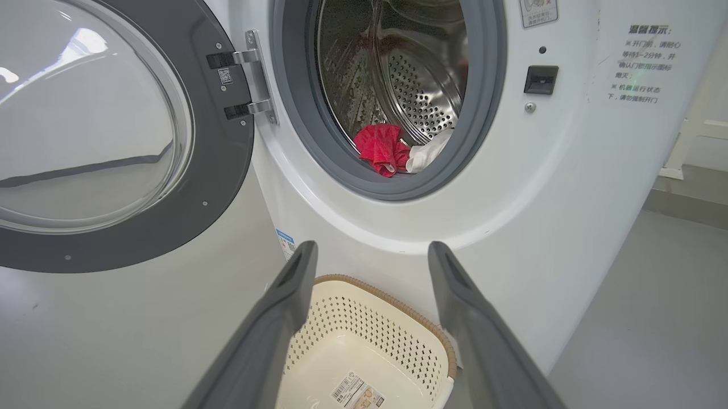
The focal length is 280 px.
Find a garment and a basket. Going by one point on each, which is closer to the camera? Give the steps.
Garment: pixel (383, 151), depth ~ 46.2 cm
Basket: pixel (370, 358), depth ~ 50.9 cm
Comparison: 46.2 < 50.9
Closer: garment
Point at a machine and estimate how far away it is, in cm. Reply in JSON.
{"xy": [155, 211], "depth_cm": 44.3}
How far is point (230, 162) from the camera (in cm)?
47.3
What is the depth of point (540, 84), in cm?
22.8
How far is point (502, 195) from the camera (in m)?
0.29
